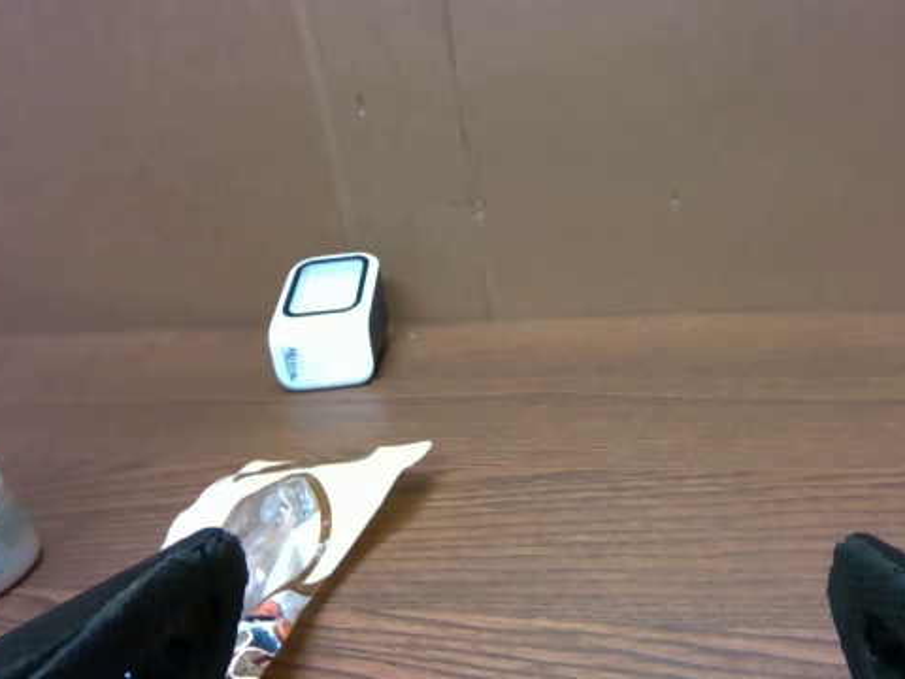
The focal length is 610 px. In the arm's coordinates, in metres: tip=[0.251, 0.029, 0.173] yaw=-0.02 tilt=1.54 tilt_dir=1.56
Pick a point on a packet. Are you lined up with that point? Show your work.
Packet: at (296, 508)
Spot straight below the gripper: below the picture
Gap right in the picture ≈ -0.153 m
Gap up in the picture ≈ 0.192 m
Picture right, in the arm's axes = (cos(yaw), sin(yaw)) = (cos(-0.02), sin(-0.02)) = (1.000, -0.020)
Picture up, in the arm's axes = (-sin(yaw), cos(yaw)) = (0.020, 1.000)
Move = gap right × picture right + gap up × picture up = -0.153 × (1.000, -0.020) + 0.192 × (0.020, 1.000) = (-0.149, 0.195) m
New position = tip + move = (0.251, 0.029) + (-0.149, 0.195) = (0.102, 0.224) m
Distance to move = √((-0.149)² + 0.195²) = 0.245 m
Lined up (within 0.02 m)? 0.245 ≥ 0.02, so no
